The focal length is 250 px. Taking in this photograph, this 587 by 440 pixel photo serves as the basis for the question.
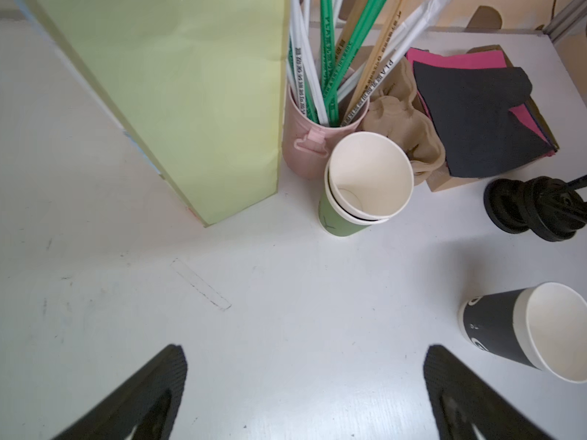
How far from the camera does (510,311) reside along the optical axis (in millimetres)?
252

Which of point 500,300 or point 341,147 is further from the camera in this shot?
point 500,300

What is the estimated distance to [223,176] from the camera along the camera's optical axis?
0.244 m

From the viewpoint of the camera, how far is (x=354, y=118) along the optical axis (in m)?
0.301

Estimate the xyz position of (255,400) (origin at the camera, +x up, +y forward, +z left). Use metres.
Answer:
(-0.194, 0.285, 0.042)

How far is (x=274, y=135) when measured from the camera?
0.231m

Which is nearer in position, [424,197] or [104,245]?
[104,245]

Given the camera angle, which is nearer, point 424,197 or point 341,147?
point 341,147

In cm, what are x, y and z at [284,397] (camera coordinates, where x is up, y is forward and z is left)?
(-19.4, 28.8, 0.9)

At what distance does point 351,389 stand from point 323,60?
0.363m

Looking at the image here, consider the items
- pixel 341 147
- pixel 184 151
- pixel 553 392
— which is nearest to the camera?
pixel 184 151

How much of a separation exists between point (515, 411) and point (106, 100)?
196 millimetres

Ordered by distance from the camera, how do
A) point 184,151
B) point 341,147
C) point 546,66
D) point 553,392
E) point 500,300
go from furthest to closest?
point 546,66
point 553,392
point 500,300
point 341,147
point 184,151

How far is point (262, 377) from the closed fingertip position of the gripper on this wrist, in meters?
0.237

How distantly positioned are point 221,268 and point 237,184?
11.2 centimetres

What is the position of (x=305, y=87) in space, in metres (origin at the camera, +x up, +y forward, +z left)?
(0.138, 0.274, -0.014)

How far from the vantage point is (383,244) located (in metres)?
0.353

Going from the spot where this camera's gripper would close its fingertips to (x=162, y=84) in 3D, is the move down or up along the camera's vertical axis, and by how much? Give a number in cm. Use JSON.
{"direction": "up", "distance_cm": 12.0}

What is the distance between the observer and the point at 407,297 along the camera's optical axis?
1.099ft

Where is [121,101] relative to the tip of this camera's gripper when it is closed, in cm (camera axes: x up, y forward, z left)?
(10.9, 3.9, 9.4)

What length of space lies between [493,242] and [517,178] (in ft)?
0.447

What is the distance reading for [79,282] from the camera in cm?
30.3

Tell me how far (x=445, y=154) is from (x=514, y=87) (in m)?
0.186

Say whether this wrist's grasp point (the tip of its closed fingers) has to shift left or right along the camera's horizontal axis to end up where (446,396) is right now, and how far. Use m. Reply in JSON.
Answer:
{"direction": "right", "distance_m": 0.046}

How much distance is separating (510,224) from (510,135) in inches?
5.11

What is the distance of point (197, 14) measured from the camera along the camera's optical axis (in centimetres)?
11.9

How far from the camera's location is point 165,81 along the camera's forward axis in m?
0.137
